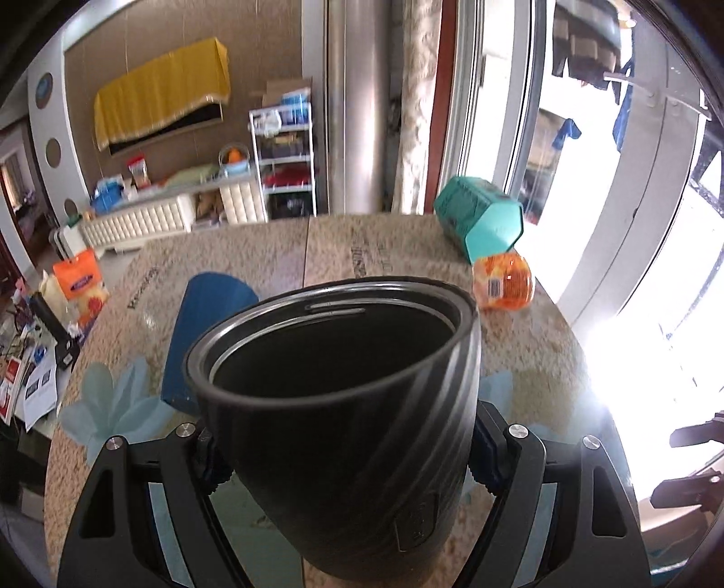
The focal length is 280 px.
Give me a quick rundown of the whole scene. A gripper is holding a dark ridged cup over a speckled table with a few other containers on it. Behind the table there's a radiator with clutter on top, a wire shelf rack and a cloth draped on the wall. Bright light comes in through glass doors on the right, where clothes are hanging.
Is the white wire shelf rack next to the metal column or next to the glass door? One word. Column
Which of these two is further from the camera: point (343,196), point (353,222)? Point (343,196), I'd say.
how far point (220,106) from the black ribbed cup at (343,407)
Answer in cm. It comes to 202.8 cm.
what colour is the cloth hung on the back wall Mustard yellow
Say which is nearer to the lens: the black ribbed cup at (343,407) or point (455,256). The black ribbed cup at (343,407) is the nearer one.
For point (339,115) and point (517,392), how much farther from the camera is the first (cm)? Around 98.8 cm deeper.
